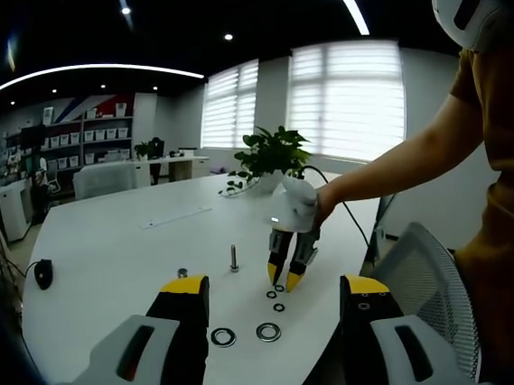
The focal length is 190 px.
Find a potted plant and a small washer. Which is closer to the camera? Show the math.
Potted plant: pixel (275, 154), depth ≈ 99.9 cm
Small washer: pixel (264, 325), depth ≈ 23.8 cm
Compare the depths: 23.8 < 99.9
Closer to the camera: small washer
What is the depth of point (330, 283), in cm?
34.0
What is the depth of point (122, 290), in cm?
24.5
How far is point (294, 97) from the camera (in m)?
2.588
